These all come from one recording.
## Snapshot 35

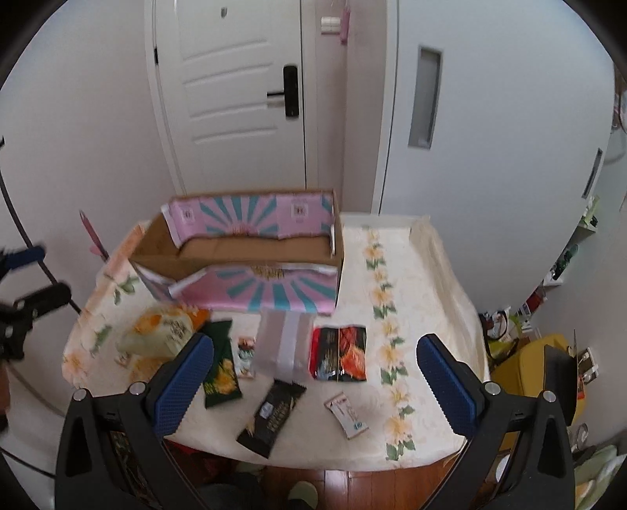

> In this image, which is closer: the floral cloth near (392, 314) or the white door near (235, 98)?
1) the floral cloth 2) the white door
1
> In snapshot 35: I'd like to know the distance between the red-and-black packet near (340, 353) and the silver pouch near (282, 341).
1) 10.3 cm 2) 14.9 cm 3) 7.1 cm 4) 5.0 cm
3
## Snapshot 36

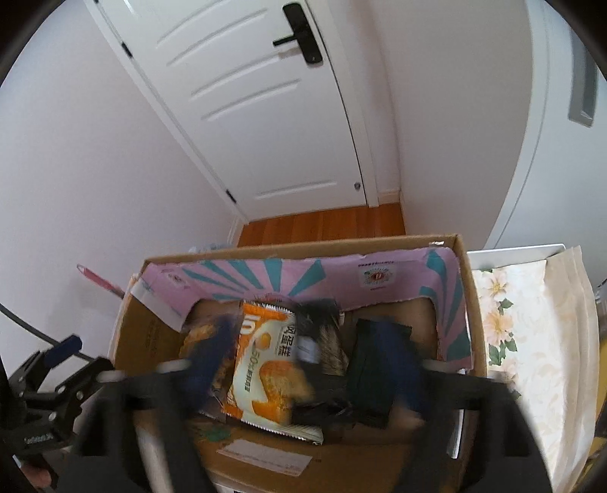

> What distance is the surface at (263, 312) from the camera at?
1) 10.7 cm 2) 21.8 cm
2
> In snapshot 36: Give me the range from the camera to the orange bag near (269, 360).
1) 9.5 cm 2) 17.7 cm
2
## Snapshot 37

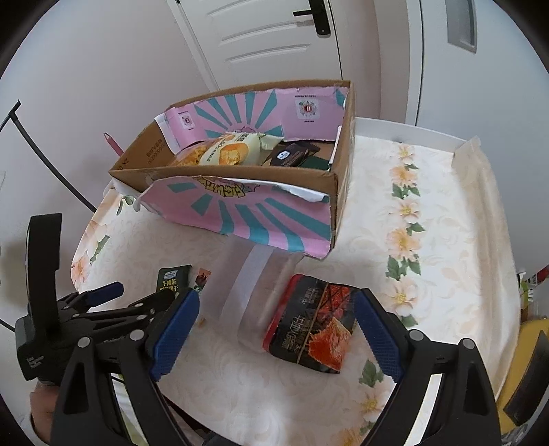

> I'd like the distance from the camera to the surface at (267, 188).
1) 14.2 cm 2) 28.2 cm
1
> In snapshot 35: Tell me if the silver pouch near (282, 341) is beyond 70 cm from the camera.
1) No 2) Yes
1
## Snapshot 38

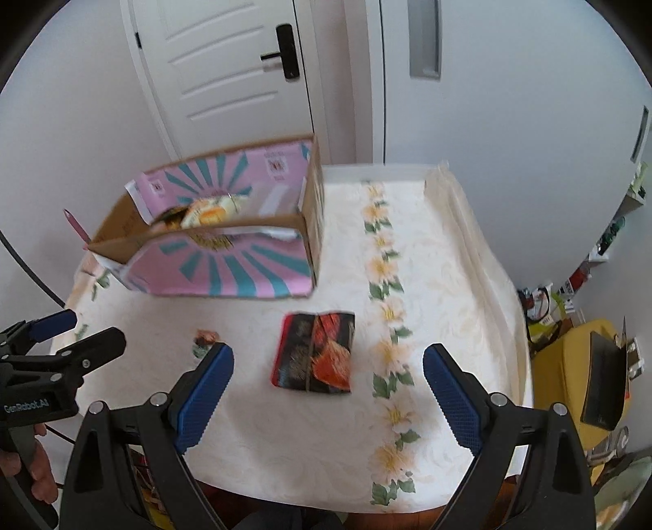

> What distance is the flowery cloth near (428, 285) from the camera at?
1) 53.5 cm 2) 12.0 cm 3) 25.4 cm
3
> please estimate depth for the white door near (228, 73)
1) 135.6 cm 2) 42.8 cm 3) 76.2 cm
3
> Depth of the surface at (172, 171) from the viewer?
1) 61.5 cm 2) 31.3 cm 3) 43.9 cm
2
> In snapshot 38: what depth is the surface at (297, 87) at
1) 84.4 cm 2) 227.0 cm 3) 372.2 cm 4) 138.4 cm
1
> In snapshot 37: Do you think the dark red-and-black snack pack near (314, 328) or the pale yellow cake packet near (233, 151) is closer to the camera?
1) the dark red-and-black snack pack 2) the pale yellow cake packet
1
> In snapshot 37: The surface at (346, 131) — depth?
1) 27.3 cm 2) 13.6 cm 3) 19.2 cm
2
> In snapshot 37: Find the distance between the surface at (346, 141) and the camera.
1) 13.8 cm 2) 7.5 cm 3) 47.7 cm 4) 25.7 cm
1
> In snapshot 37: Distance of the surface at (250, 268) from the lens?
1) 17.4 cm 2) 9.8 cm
1
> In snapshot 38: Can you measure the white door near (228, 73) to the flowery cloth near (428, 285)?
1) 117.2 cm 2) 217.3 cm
1
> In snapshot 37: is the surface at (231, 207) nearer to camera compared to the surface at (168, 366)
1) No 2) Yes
1
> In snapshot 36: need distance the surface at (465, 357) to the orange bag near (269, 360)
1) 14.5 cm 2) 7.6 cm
1
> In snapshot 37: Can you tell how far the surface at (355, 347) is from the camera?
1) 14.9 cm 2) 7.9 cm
1
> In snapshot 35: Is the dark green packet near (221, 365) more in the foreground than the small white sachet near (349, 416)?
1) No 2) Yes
1
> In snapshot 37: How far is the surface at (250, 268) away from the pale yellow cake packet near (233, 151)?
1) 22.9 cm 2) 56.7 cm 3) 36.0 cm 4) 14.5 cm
4
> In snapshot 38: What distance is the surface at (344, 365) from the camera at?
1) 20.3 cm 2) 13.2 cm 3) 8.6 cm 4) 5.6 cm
1
